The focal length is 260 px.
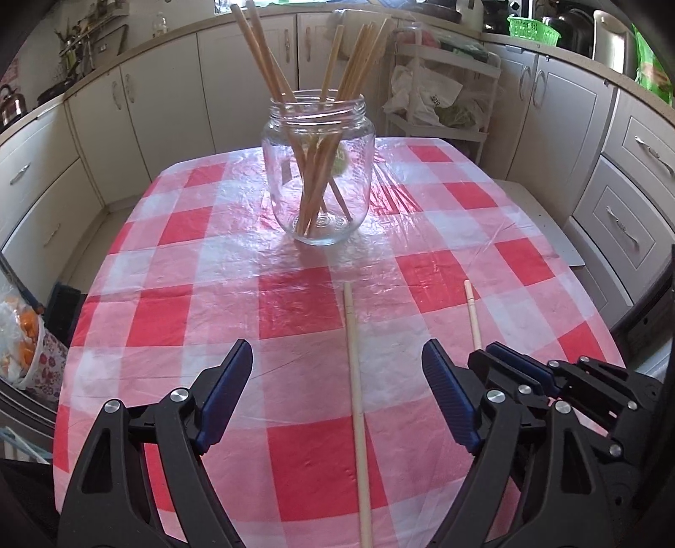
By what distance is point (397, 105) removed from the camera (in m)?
0.705

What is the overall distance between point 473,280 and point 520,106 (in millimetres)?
873

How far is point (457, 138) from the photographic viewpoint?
30.03 inches

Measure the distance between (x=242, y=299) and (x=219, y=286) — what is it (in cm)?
2.5

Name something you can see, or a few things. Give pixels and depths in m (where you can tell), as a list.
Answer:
- loose chopstick [356,405]: 0.131 m
- checked tablecloth [295,308]: 0.175 m
- glass jar [318,169]

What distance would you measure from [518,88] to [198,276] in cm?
104.2

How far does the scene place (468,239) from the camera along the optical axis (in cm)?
22.4

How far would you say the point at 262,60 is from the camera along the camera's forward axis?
11.7cm

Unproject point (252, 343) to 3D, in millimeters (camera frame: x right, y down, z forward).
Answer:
(-53, 44, 155)

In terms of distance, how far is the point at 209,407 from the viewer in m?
0.064

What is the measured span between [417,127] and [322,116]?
0.747 m

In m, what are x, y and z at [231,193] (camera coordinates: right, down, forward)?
(-0.119, -0.093, 0.272)

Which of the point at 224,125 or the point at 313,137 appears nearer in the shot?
the point at 313,137

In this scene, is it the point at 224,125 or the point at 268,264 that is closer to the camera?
the point at 268,264

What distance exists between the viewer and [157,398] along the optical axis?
0.400 ft

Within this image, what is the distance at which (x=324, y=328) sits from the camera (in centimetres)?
16.5

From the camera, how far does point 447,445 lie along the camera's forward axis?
11.1 cm

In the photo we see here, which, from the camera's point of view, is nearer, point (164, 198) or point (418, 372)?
point (418, 372)
